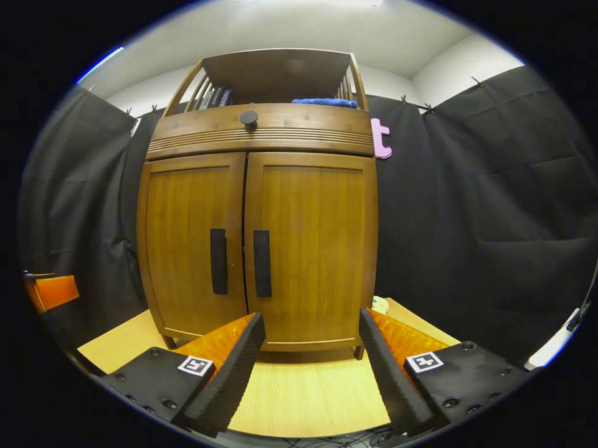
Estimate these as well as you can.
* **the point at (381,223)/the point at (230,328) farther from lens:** The point at (381,223)
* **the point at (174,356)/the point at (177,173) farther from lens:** The point at (177,173)
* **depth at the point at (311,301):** 16.5in
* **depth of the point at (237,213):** 15.9in
